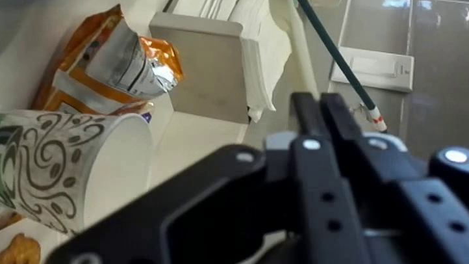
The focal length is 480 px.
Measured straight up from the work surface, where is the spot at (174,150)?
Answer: 2.2 cm
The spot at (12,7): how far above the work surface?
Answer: 0.0 cm
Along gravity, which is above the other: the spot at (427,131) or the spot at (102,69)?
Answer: the spot at (427,131)
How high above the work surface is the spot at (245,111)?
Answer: 10.5 cm
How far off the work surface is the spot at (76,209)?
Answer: 10.8 cm
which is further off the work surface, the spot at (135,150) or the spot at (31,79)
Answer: the spot at (135,150)
